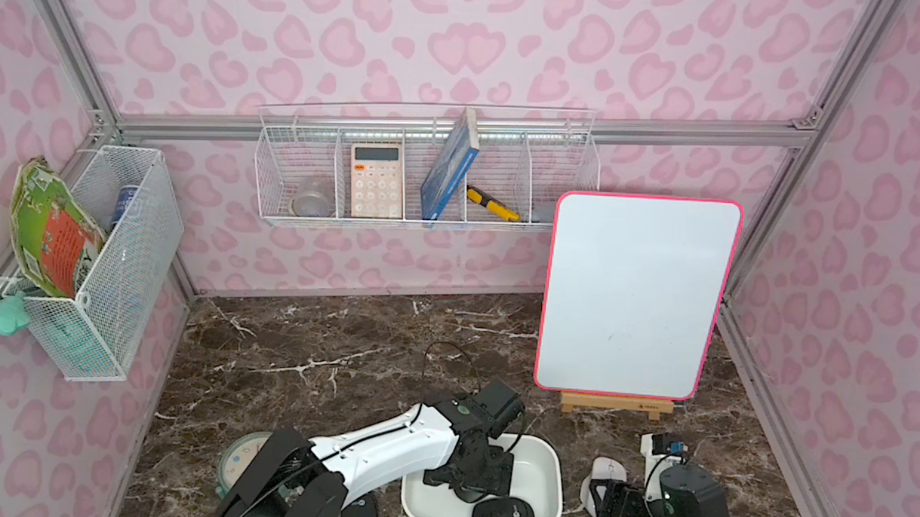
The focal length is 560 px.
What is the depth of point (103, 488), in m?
0.966
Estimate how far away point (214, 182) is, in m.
1.071
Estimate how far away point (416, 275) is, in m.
1.246
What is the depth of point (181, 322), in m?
1.251
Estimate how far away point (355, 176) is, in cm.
96.7
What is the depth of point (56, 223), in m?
0.760
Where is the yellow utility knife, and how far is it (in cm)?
(476, 195), 100.2 cm
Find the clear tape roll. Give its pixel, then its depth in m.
(307, 204), 0.992 m
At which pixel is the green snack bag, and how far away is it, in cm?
(54, 236), 75.7 cm
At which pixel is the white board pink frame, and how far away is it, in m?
(632, 292), 0.924 m
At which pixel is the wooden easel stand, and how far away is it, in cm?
(569, 400), 101.5 cm
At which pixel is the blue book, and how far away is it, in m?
(445, 178), 0.914 m
